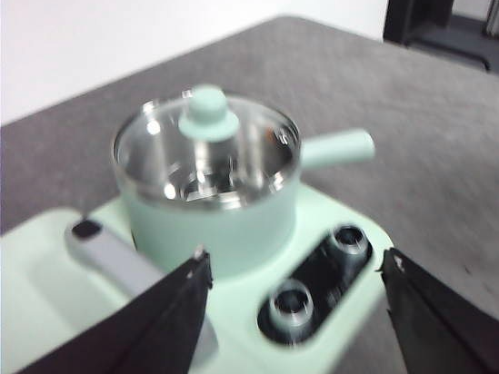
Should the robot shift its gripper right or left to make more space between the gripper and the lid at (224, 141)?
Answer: right
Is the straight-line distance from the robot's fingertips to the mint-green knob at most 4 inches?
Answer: no
